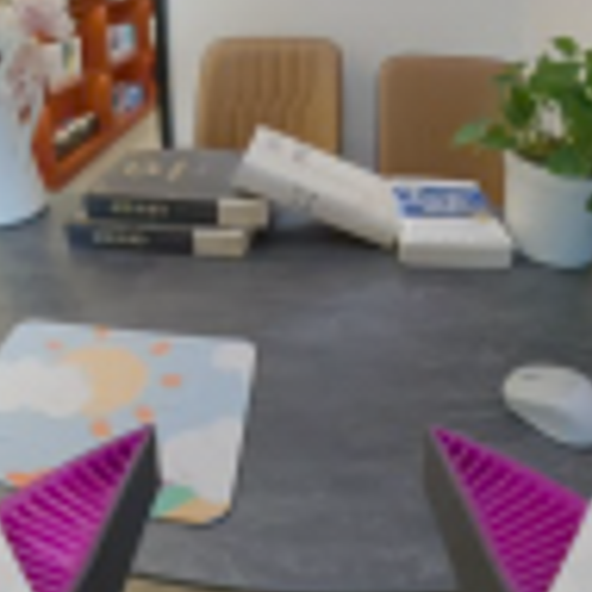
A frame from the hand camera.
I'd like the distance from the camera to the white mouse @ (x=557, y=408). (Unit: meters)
Estimated at 0.39m.
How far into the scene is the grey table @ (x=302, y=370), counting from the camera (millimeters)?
That's 488mm.
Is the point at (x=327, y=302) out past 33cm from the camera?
Yep.
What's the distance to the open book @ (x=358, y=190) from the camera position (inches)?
Maybe 28in.
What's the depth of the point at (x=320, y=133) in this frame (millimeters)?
Approximately 1467mm.
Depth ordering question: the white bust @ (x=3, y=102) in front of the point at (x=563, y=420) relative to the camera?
Nope.
